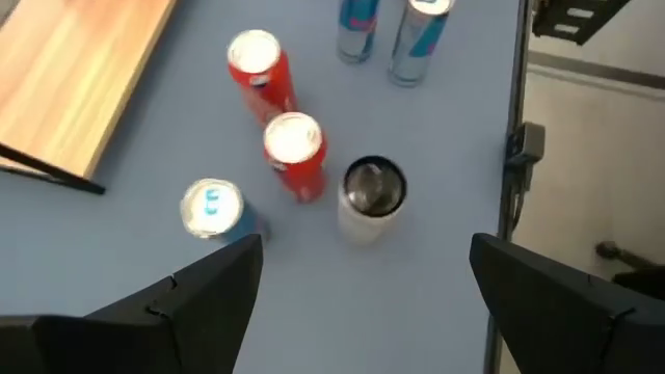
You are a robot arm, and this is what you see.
From the camera's view, which of the two is not the rightmost: the red can at pixel [255, 53] or the silver can at pixel [372, 186]? Answer: The red can
Suppose a hand presses on the camera-view right side of the blue-tabbed can at pixel [428, 30] and shoves it sideways; will the blue-tabbed can at pixel [428, 30] go away from the gripper or toward the gripper? Answer: Toward the gripper
Treating the picture as a map oriented with south at the top, which is further south: the blue-tabbed can at pixel [428, 30] or the silver can at pixel [372, 186]? Answer: The blue-tabbed can
If this image were mirrored top-to-bottom, would the red can at pixel [255, 53] then be to the right or left of the silver can at pixel [372, 186]? Answer: Left
